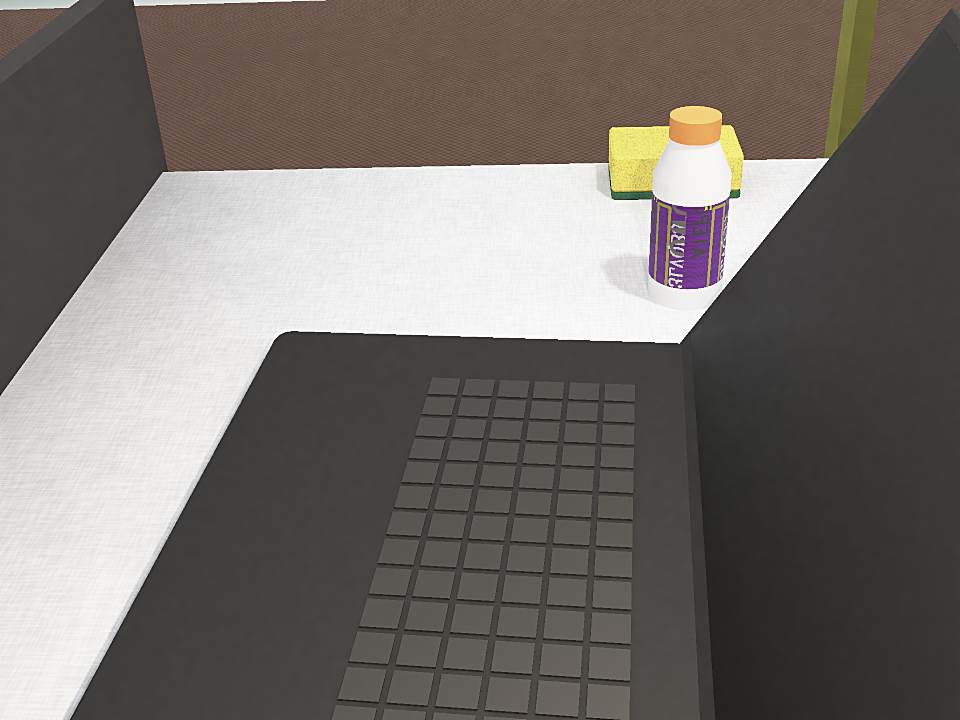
**Question:** wondering how long the bottle at x=689, y=212 is
I need it in millimetres. A rough figure will do. Leave out the unit.
**Answer:** 123

**Question:** What width must the gripper clear to close on the bottle at x=689, y=212 (millimetres)? A rough figure will do. Leave out the unit.
**Answer:** 45

**Question:** From where this photo was taken, how far away is the laptop at x=604, y=494 (millimetres)? A rough figure will do. Leave out the unit.
**Answer:** 525

**Question:** What depth would a depth sensor at the camera report for the bottle at x=689, y=212 (millimetres)? A rough figure will do. Leave out the unit.
**Answer:** 656

